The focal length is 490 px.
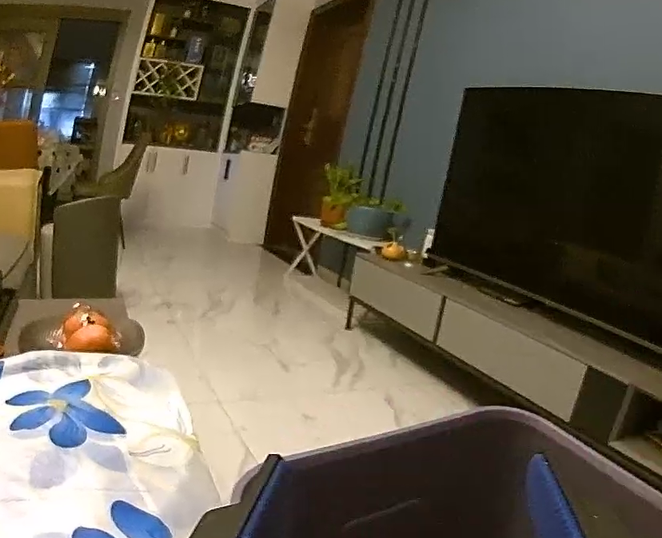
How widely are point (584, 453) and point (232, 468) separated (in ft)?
3.536

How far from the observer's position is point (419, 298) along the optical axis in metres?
1.925

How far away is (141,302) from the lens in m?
2.395

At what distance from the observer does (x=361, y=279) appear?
2300 millimetres

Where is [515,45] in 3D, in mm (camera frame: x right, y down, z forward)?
(816, -1091, 2032)

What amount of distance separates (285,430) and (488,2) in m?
2.251

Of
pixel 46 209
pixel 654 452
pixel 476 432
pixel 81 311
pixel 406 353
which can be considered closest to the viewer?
pixel 476 432

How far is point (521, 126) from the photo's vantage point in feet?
5.967

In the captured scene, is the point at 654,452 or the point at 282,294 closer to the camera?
the point at 654,452

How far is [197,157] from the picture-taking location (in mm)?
4641

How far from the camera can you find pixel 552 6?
72.15 inches

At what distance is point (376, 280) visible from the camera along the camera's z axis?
7.173 feet

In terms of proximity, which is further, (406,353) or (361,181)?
(361,181)

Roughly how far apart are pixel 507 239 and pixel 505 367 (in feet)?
1.924

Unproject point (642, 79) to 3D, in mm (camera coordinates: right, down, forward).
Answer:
(1107, -762, 1456)

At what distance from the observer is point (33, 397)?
310 mm

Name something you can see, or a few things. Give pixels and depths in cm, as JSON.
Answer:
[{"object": "tabletop", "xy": [17, 473], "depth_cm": 22.1}]

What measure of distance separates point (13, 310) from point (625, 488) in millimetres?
1025
